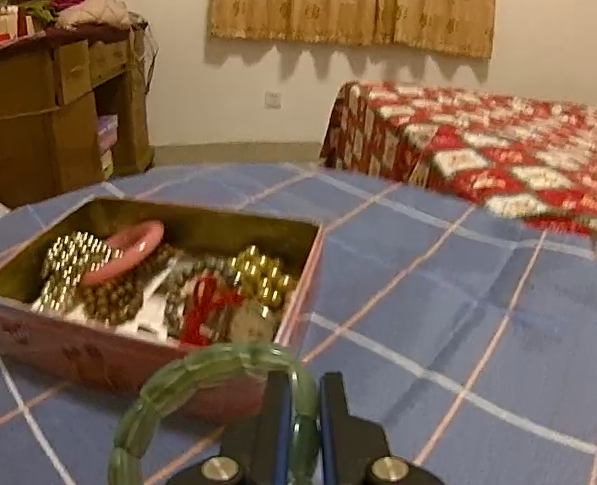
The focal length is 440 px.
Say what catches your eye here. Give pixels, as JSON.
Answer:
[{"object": "translucent green segmented stone bracelet", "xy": [170, 405]}]

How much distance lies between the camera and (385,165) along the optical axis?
96.5 cm

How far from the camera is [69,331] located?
20.3 centimetres

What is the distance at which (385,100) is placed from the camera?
108.4cm

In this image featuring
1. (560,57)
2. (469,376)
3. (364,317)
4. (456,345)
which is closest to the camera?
(469,376)

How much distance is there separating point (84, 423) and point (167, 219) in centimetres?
18.1

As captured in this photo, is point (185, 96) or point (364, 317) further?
point (185, 96)

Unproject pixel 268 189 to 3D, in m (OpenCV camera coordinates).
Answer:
(-0.032, -0.056, 0.459)

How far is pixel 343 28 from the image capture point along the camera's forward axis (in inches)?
79.41

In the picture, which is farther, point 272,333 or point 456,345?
point 456,345

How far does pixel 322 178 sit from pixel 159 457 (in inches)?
14.32

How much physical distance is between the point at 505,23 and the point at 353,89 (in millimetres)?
1508

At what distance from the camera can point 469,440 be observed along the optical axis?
0.196 metres

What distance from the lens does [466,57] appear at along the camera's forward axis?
7.181 ft

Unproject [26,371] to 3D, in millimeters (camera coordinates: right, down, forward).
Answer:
(-170, 77, 224)

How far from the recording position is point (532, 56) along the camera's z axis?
2.173 metres

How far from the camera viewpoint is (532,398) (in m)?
0.216

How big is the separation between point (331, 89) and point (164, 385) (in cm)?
231.6
